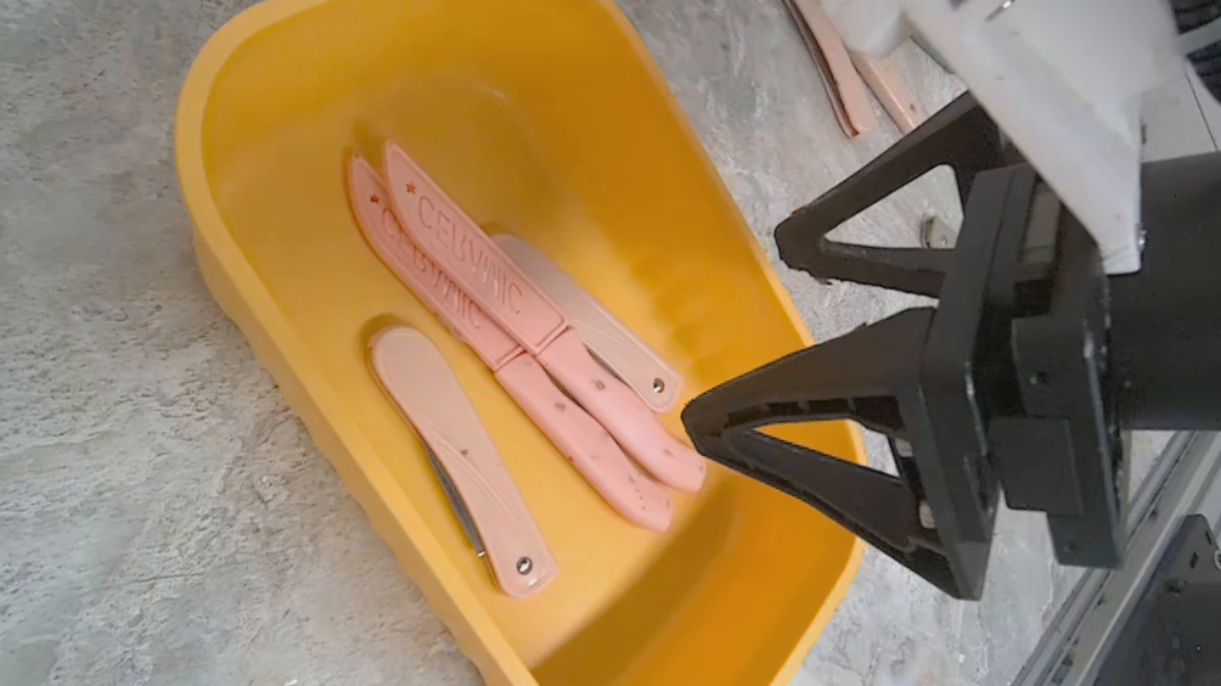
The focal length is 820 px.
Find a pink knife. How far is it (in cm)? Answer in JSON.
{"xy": [473, 262], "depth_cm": 28.7}
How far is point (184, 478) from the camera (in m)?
0.236
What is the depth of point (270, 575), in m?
0.244
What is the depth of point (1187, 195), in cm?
16.6
